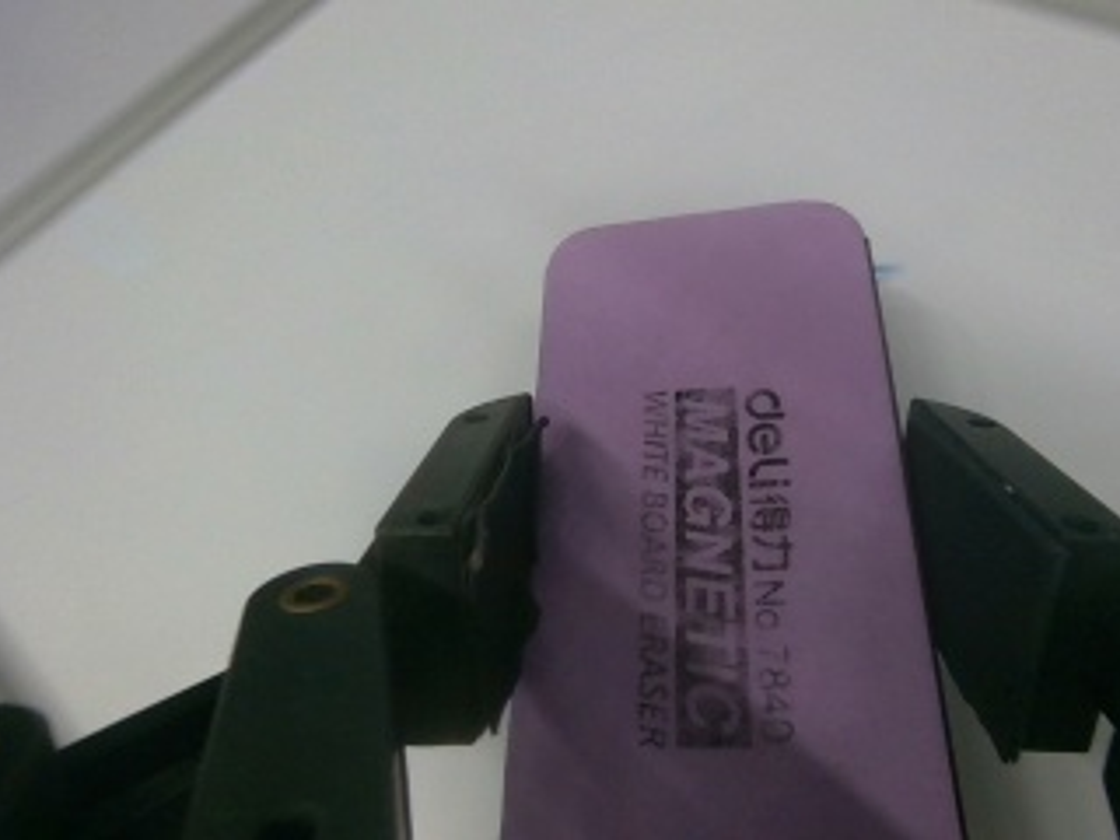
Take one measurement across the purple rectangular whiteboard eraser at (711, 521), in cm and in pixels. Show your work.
Real size ≈ 4.2 cm
Opposite edges: (540, 521), (908, 521)
Apparent size = 908 − 540 = 368 px
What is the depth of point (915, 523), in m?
0.084
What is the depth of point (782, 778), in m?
0.075
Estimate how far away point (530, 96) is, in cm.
18.7
